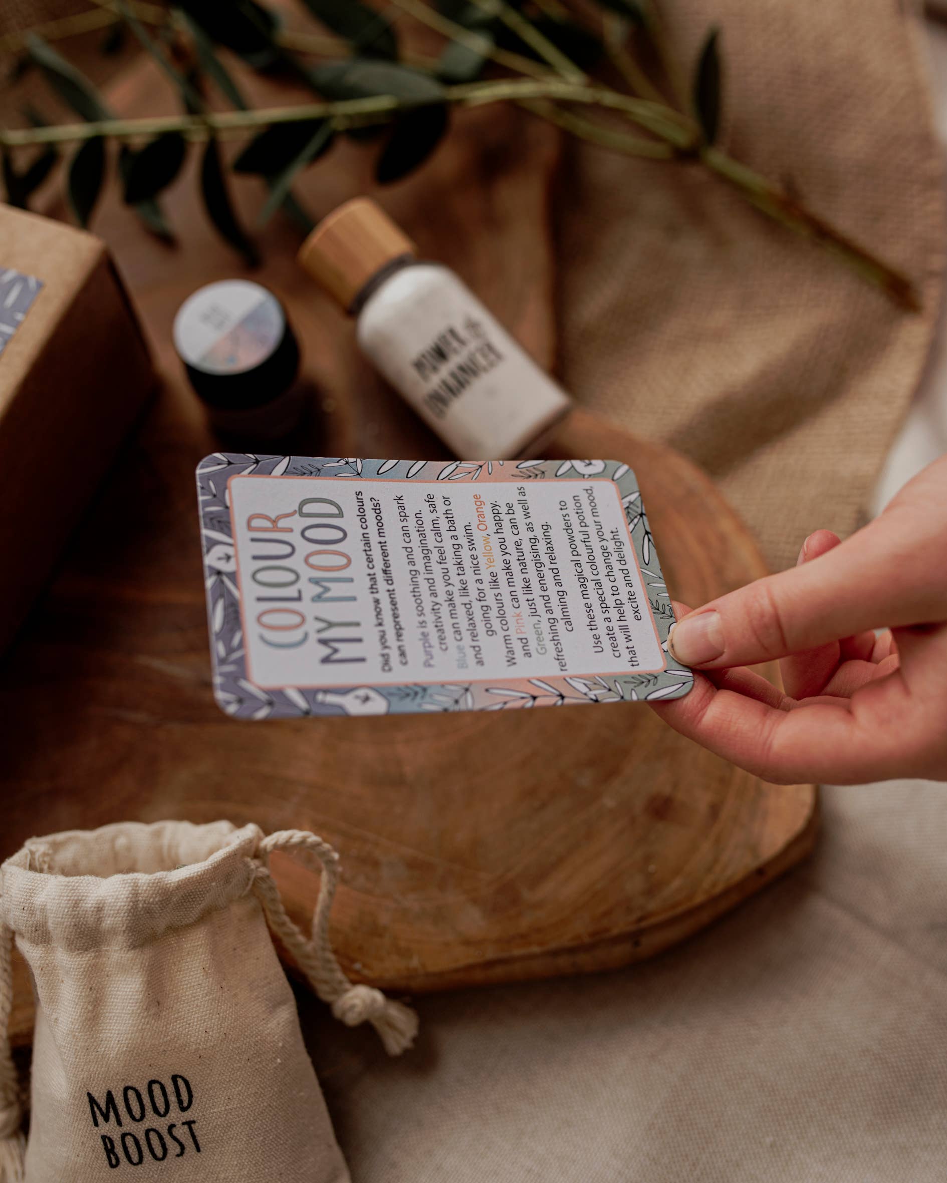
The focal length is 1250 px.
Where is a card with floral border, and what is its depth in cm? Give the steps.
Location: (431, 587)
Opposite edges: (207, 576), (669, 601)
Size in pixels = √((669 − 207)² + (601 − 576)²) = 463 px
Actual size ≈ 8.5 cm
Distance = focal length × actual size ÷ size in pixels = 1250 × 8.5 ÷ 463 = 22.9 cm
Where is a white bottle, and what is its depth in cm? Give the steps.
Location: (432, 337)
Opposite edges: (323, 221), (534, 444)
Size in pixels = √((534 − 323)² + (444 − 221)²) = 307 px
Actual size ≈ 7.2 cm
Distance = focal length × actual size ÷ size in pixels = 1250 × 7.2 ÷ 307 = 29.3 cm
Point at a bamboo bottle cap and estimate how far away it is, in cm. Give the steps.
Location: (351, 249)
Opposite edges: (312, 277), (391, 220)
Size in pixels = √((391 − 312)² + (277 − 220)²) = 97 px
Actual size ≈ 2.3 cm
Distance = focal length × actual size ÷ size in pixels = 1250 × 2.3 ÷ 97 = 29.6 cm
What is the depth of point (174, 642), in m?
0.292
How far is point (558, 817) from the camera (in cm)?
28.1
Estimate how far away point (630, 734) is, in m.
0.287
